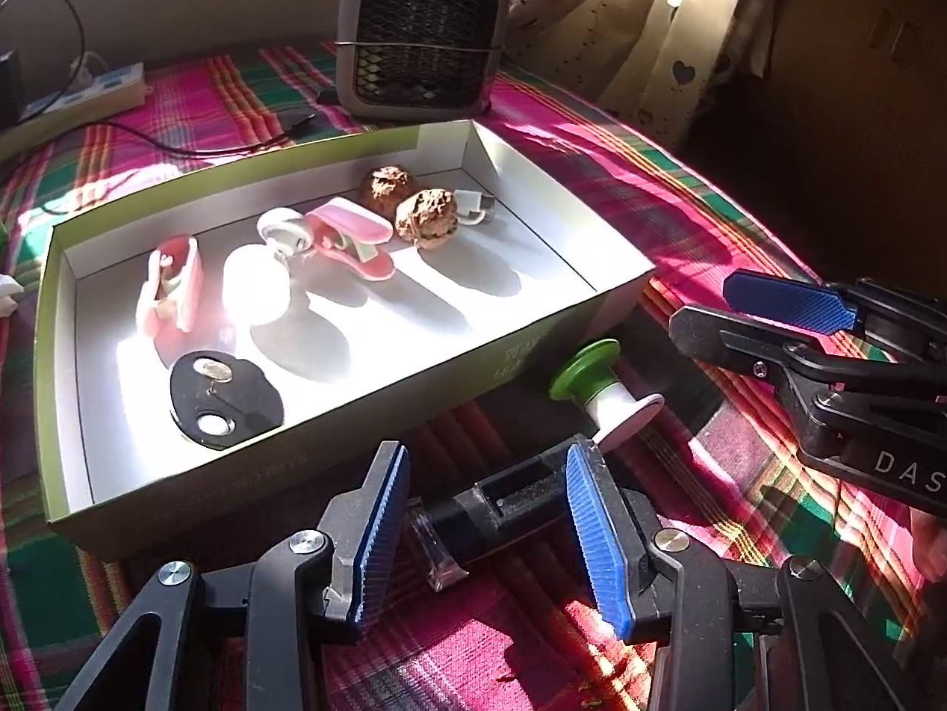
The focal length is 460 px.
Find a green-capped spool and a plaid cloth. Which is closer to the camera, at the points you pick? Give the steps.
Green-capped spool: pixel (588, 371), depth ≈ 16.1 cm
Plaid cloth: pixel (497, 685), depth ≈ 10.6 cm
Comparison: 10.6 < 16.1
Closer: plaid cloth
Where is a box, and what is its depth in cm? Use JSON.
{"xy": [364, 361], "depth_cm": 17.0}
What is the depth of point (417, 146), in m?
0.244
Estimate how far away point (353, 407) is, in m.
0.120
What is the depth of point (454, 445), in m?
0.157
